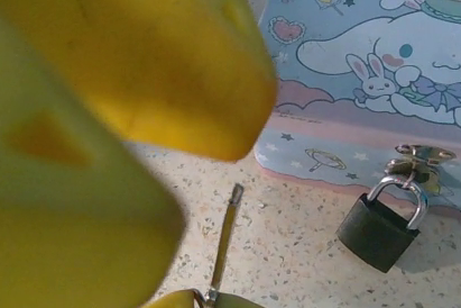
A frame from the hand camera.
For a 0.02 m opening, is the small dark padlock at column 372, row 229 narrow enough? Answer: no
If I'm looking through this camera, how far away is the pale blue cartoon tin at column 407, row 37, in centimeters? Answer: 20.1 cm
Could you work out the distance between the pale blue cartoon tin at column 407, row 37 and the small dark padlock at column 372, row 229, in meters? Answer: 0.092 m
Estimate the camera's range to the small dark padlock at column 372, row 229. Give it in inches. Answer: 8.4 in
